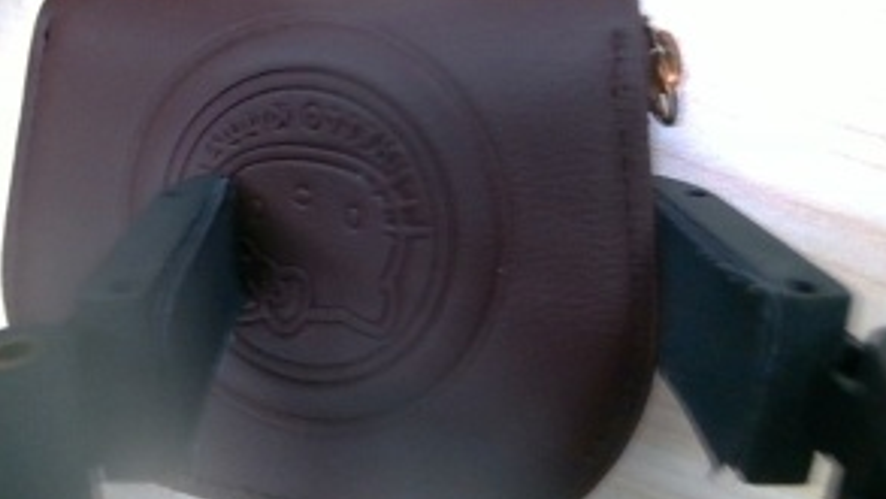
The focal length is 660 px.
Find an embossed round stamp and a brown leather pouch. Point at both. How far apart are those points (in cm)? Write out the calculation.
Embossed round stamp: at (312, 110), depth ≈ 9.7 cm
Brown leather pouch: at (409, 110), depth ≈ 9.4 cm
Gap across the image ≈ 1.4 cm
Depth gap = 9.7 - 9.4 = 0.3 cm
Total distance = sqrt(gap across the image^2 + depth gap^2) = sqrt(1.4^2 + 0.3^2) = 1.4 cm
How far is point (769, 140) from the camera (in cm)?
11.0
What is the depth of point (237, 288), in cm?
10.1
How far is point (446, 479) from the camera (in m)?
0.100
